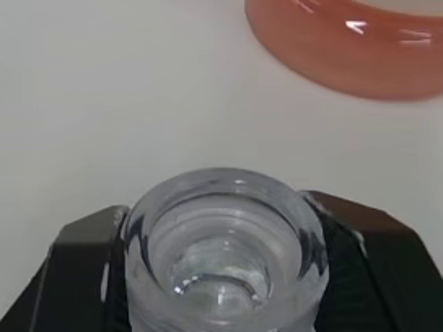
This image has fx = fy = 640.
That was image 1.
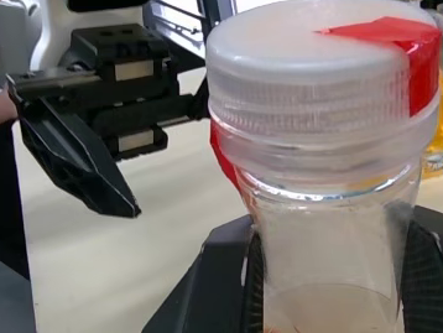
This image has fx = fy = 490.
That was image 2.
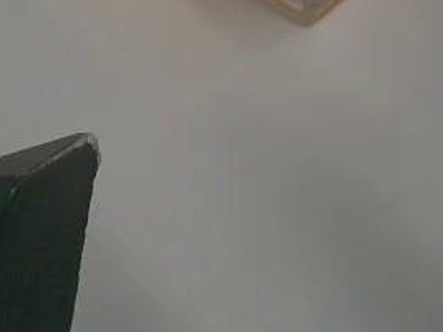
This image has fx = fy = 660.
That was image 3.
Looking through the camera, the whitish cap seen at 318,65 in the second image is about 2.5 inches away.
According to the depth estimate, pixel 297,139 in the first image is 5.5 inches from the camera.
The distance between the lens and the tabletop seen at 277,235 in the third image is 6.4 inches.
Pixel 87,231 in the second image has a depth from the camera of 15.3 inches.
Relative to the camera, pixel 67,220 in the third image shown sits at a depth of 3.5 inches.
